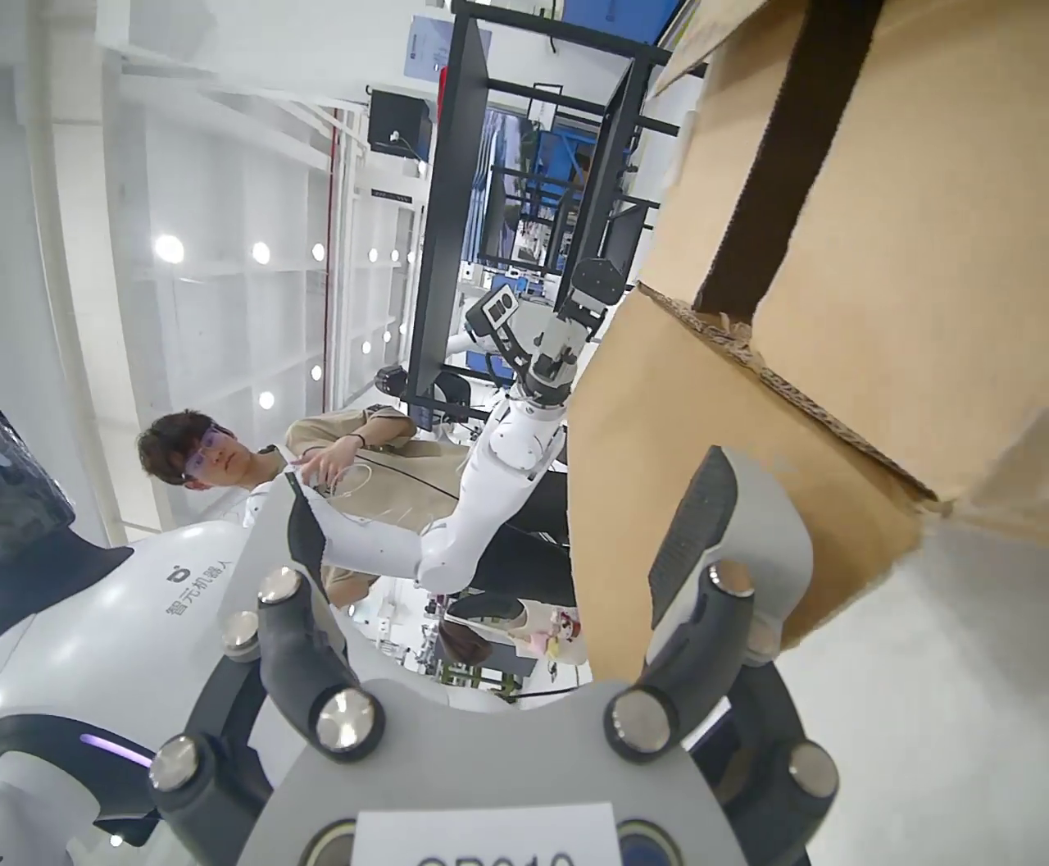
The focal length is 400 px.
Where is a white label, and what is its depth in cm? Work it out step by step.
Position in the image: (544, 834)
Edge pixels: (356, 834), (616, 834)
Apparent size = 616 − 356 = 260 px
Real size ≈ 3.9 cm
Distance from the camera = focal length × real size ÷ apparent size = 400 × 3.9 ÷ 260 = 6.0 cm
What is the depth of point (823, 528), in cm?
11.5
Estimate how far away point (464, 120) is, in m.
0.82
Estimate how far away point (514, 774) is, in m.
0.06
